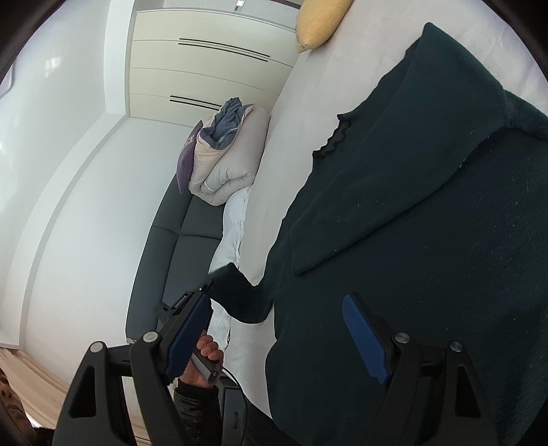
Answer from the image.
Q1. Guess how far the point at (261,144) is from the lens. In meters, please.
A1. 1.28 metres.

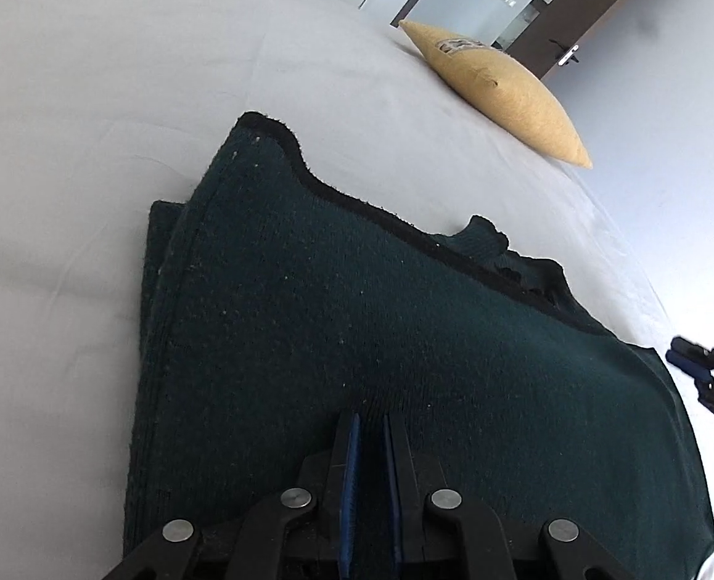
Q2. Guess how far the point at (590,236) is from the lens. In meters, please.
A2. 0.58 metres.

